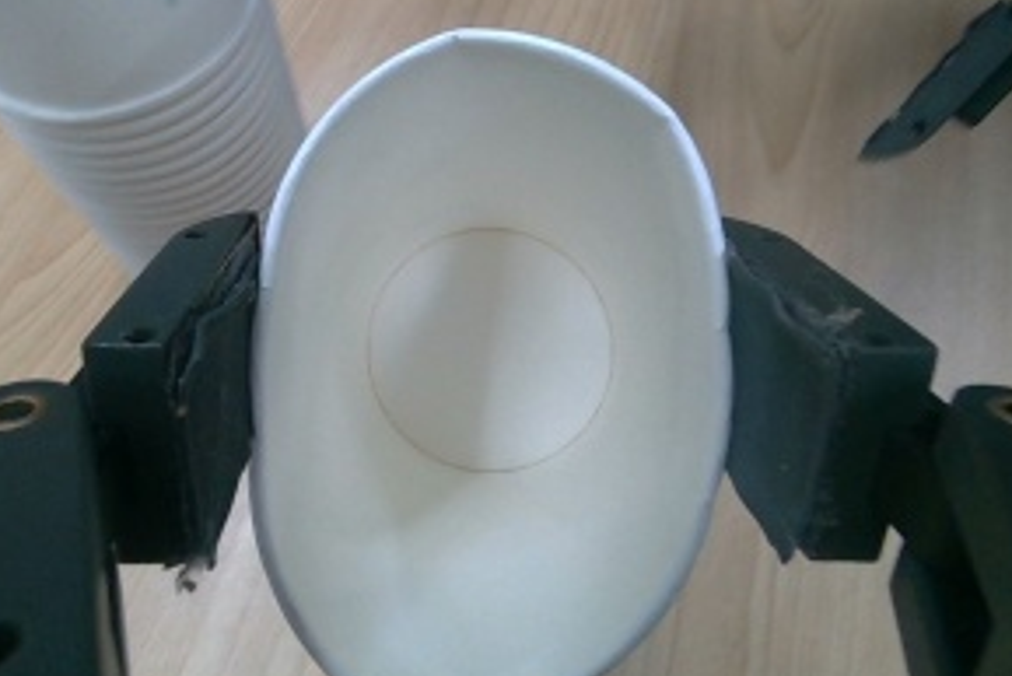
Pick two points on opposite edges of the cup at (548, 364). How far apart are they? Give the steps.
Actual span ≈ 5.9 cm
Edges: (257, 364), (726, 364)
Span in the image = 726 - 257 = 469 px
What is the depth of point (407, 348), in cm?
13.4
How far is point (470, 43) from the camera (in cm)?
9.7
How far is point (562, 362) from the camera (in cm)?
13.1
